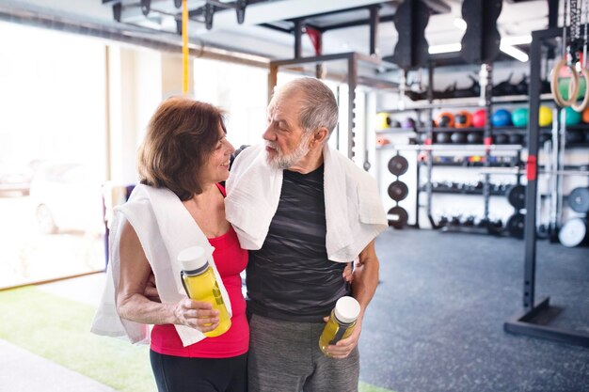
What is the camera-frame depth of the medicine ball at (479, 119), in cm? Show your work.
Edges: (479, 109), (479, 128)
Physical span across the line of sight: about 29.0 cm
Span in the image = 128 - 109 = 19 px
Focal length: about 530 px
Depth = focal length * physical span / span in the image = 530 * 29.0 / 19 = 808.9 cm
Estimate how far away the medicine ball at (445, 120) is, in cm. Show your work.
Edges: (436, 120), (454, 120)
Physical span across the line of sight: about 28.2 cm
Span in the image = 454 - 436 = 18 px
Depth = focal length * physical span / span in the image = 530 * 28.2 / 18 = 830.3 cm
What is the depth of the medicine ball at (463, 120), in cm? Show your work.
Edges: (454, 119), (471, 119)
Physical span across the line of sight: about 27.9 cm
Span in the image = 471 - 454 = 17 px
Depth = focal length * physical span / span in the image = 530 * 27.9 / 17 = 869.8 cm
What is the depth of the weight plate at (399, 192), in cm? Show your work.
Edges: (396, 180), (396, 202)
Physical span across the line of sight: about 21.0 cm
Span in the image = 202 - 180 = 22 px
Depth = focal length * physical span / span in the image = 530 * 21.0 / 22 = 505.9 cm
